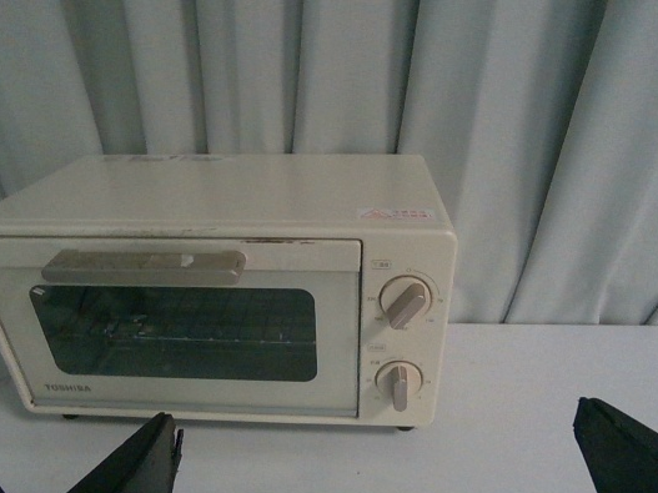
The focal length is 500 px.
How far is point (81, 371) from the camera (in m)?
0.417
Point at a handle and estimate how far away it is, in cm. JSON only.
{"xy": [78, 267], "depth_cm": 33.1}
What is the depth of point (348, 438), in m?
0.447
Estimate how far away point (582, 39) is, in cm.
43.9
